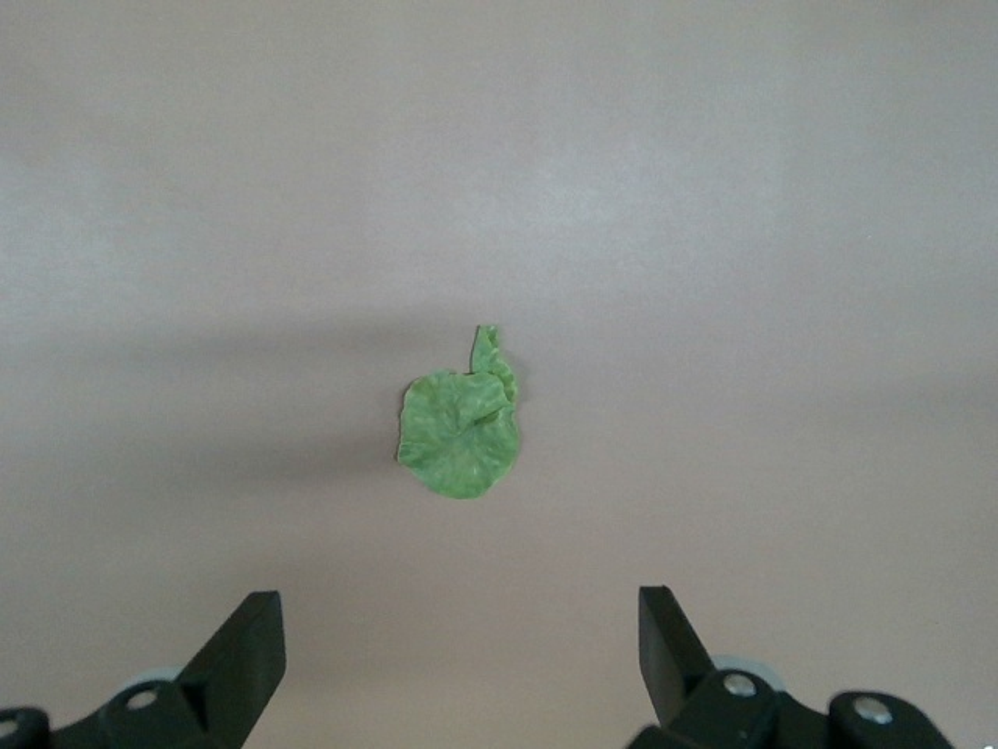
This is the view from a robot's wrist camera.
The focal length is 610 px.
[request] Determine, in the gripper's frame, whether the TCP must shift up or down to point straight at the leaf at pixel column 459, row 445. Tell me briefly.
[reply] Go down.
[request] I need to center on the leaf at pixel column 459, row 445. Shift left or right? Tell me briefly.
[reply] My answer: left.
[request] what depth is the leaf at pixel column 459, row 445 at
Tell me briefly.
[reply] Estimated at 510 millimetres.
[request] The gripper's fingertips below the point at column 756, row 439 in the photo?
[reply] Yes.
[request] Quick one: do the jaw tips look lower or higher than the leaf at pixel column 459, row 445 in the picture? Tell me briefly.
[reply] In the picture, the jaw tips appear lower than the leaf at pixel column 459, row 445.
